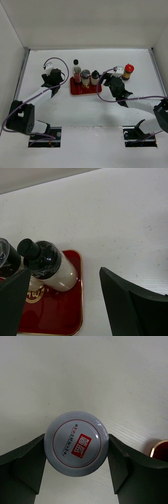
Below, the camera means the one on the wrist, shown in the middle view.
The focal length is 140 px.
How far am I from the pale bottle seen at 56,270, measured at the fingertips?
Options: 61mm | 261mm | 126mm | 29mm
61mm
